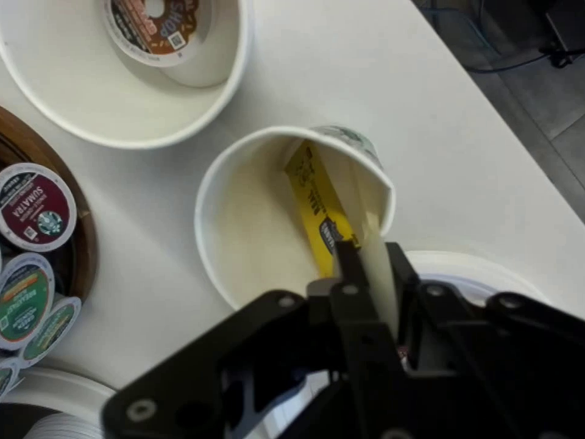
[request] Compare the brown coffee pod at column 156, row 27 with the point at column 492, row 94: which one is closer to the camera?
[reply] The brown coffee pod at column 156, row 27
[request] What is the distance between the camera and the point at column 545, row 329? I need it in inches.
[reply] 4.3 inches
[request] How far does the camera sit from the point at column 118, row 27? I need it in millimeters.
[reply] 197 millimeters
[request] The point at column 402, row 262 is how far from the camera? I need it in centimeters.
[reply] 14.9 centimeters
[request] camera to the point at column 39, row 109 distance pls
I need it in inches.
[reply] 6.0 inches
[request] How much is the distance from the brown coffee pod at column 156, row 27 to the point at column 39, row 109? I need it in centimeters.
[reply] 6.9 centimeters
